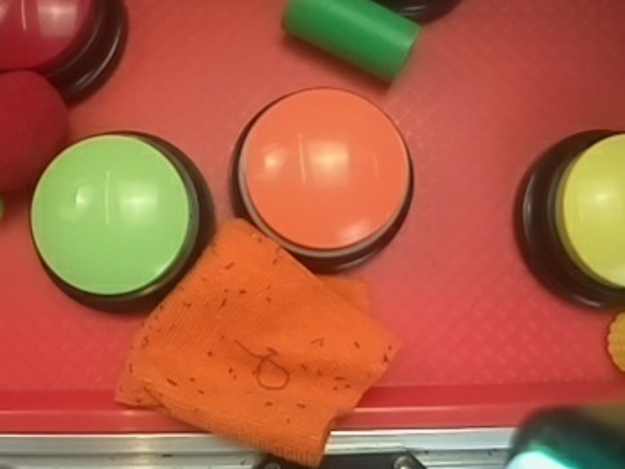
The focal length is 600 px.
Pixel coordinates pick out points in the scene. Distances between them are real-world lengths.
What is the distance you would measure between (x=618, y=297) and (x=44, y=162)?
0.885ft

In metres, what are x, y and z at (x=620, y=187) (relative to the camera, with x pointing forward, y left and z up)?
(0.267, -0.137, 0.021)

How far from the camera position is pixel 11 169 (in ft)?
0.830

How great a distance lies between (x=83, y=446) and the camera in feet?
0.864

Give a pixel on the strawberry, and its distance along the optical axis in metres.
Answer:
[15,130], 0.250 metres

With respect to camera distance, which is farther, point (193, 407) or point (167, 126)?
point (167, 126)

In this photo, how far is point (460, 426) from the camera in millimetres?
271

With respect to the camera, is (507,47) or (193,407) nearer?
(193,407)

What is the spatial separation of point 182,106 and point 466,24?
0.492 feet

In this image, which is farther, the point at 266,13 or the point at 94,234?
the point at 266,13

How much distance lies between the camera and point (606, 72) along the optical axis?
31.4cm

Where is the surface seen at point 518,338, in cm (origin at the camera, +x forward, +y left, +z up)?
(28.8, -10.0, -5.0)

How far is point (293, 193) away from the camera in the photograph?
262 mm

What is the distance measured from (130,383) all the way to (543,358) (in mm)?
198

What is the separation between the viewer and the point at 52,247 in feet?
0.820

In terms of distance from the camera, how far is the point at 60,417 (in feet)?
0.858

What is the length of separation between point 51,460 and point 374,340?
6.35 inches

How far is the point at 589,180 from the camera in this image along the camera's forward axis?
268 millimetres

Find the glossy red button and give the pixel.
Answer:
(27, 6)
